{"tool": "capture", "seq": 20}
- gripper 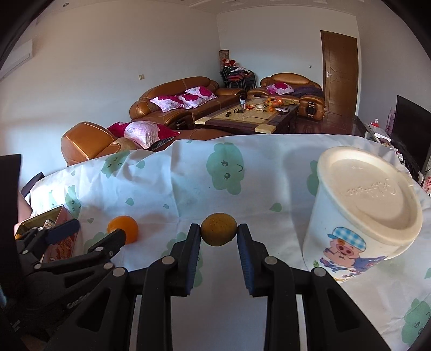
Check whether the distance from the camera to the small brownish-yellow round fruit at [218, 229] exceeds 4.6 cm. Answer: Yes.
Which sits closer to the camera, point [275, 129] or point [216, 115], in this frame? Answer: Point [275, 129] is closer to the camera.
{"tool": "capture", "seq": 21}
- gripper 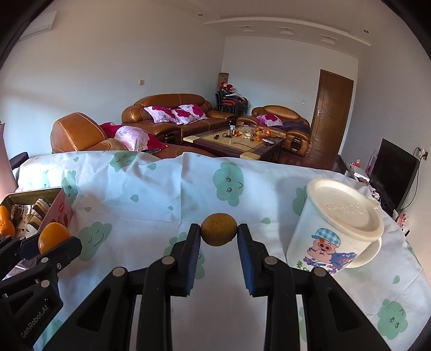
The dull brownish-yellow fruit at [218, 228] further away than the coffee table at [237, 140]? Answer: No.
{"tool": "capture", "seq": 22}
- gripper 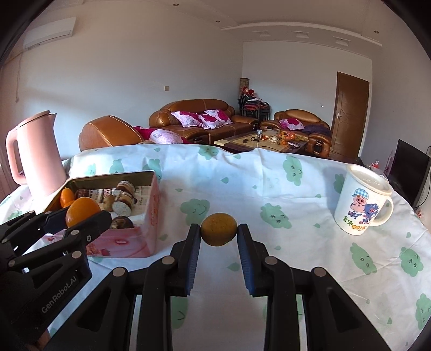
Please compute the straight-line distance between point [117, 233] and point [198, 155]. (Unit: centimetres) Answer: 21.4 cm
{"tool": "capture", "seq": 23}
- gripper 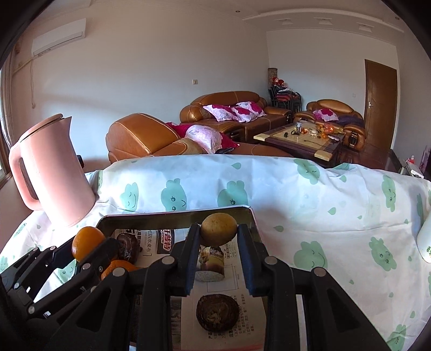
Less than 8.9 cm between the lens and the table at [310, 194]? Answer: No.
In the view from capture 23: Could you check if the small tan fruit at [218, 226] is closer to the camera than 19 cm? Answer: Yes.
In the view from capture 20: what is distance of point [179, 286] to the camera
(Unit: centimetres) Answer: Point [179, 286] sits about 6.2 cm away.
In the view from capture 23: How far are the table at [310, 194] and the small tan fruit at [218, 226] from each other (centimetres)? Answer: The distance is about 15.9 cm.
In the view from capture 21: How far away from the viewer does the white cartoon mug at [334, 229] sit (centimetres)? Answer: Around 10.6 cm.
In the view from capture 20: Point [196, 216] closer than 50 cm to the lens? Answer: Yes.
